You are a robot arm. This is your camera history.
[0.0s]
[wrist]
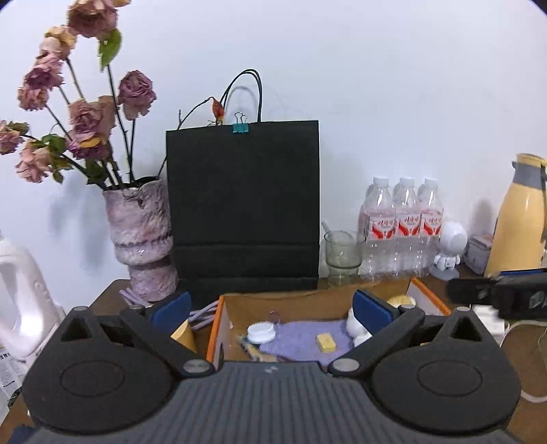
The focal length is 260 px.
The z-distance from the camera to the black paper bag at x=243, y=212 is 41.0cm.
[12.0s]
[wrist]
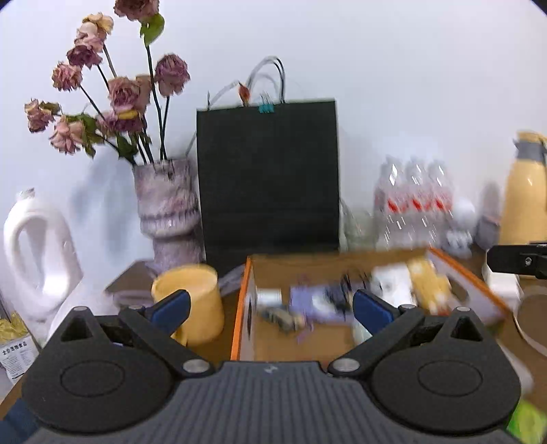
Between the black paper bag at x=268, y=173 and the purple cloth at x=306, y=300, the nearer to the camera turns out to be the purple cloth.
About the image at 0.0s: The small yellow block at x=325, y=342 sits 34.5cm from the camera.
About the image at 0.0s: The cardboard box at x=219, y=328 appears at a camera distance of 31.8cm.
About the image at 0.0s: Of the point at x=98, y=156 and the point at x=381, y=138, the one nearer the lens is the point at x=98, y=156.
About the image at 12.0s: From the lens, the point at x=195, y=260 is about 52.5cm away.
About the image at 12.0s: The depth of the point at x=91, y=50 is 23.8cm.
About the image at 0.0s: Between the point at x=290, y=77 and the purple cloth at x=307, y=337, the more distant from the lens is the point at x=290, y=77.
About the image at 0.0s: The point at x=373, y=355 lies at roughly 6.5cm from the camera.
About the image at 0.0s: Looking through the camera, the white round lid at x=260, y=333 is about 33.6cm away.
